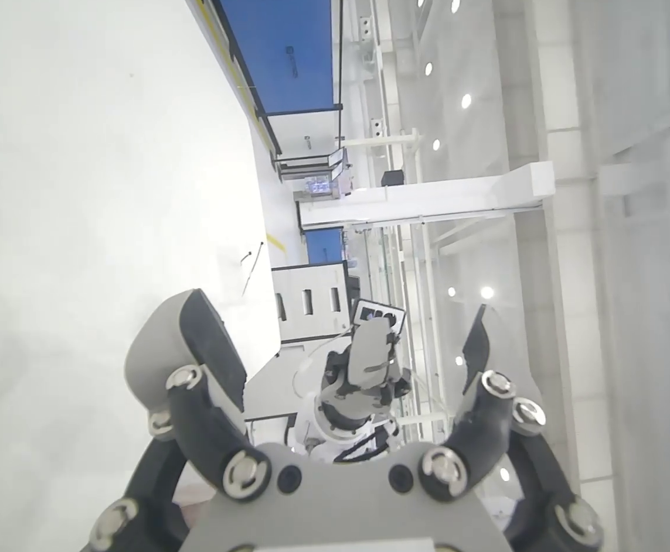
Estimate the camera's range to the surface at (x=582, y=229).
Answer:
~3.12 metres
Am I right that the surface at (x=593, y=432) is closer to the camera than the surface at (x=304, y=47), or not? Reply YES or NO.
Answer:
NO
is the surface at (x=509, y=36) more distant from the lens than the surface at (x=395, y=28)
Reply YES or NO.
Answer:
NO
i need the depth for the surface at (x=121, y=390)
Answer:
~0.20 metres
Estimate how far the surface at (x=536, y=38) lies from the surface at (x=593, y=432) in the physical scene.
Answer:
~4.88 metres
